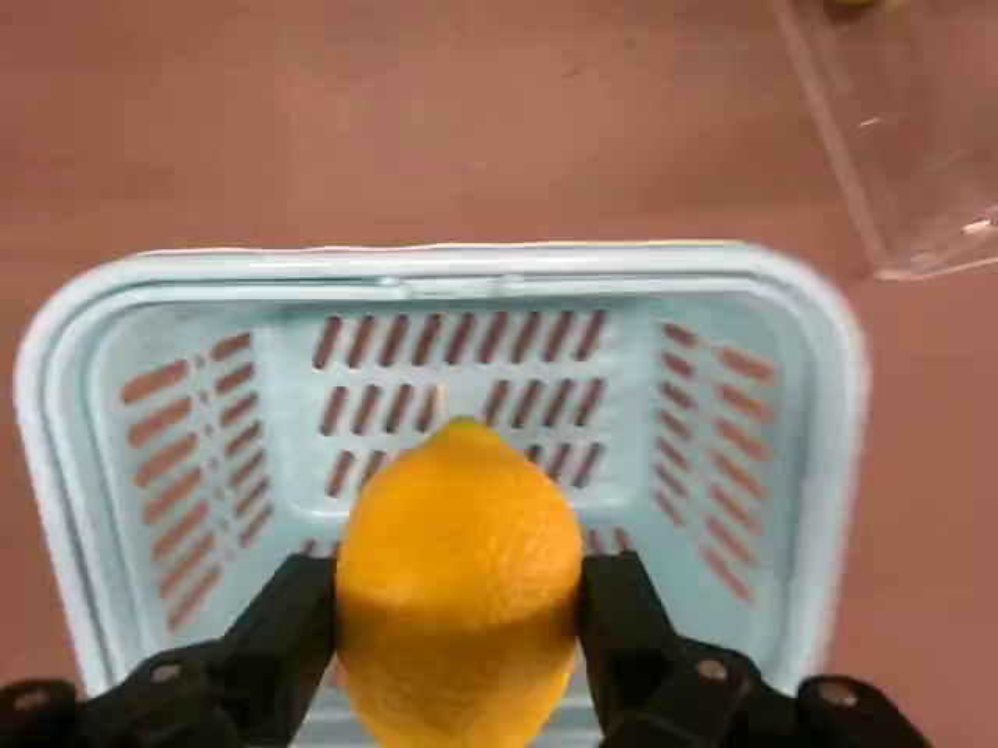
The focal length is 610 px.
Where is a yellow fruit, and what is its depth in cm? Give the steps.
Location: (459, 569)
Edges: (337, 583), (577, 583)
Size in the image = 577 - 337 = 240 px
Actual size ≈ 5.1 cm
Depth = focal length * actual size / size in the image = 610 * 5.1 / 240 = 13.0 cm
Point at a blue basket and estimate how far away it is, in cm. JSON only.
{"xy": [212, 398], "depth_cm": 32.5}
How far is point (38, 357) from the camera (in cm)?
21.2
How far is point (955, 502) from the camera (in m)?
0.459
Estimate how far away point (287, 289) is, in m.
0.214
